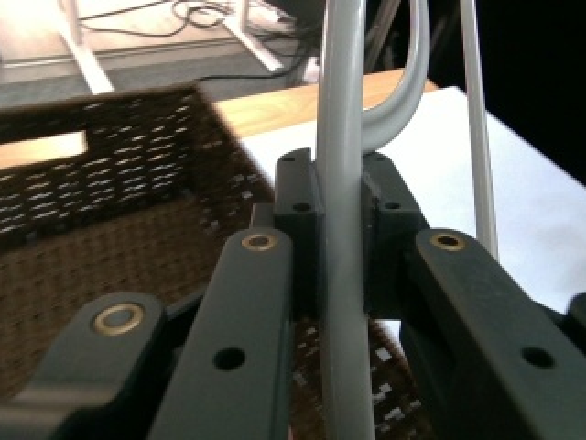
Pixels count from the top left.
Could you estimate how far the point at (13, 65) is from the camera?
144 cm
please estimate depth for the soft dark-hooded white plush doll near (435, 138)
not visible
